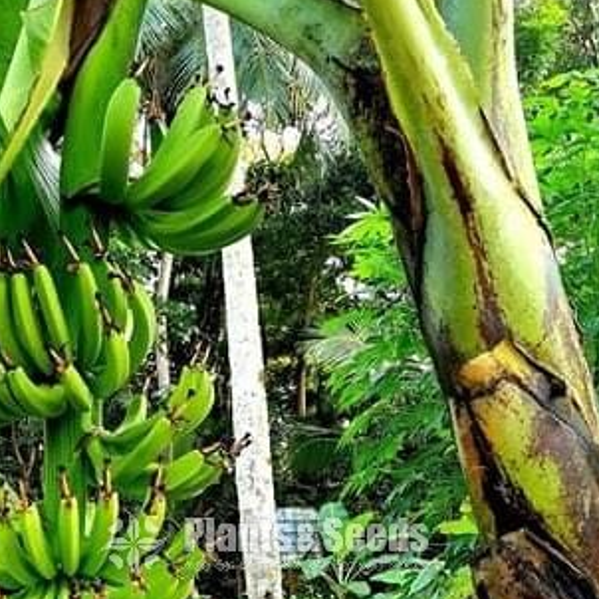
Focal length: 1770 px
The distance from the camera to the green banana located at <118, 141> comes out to 2.2m.
